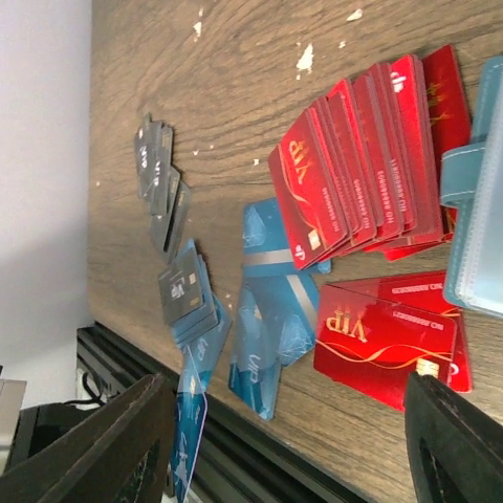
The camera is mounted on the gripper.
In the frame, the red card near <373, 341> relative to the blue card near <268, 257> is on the right.
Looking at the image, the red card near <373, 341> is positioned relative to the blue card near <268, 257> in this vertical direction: down.
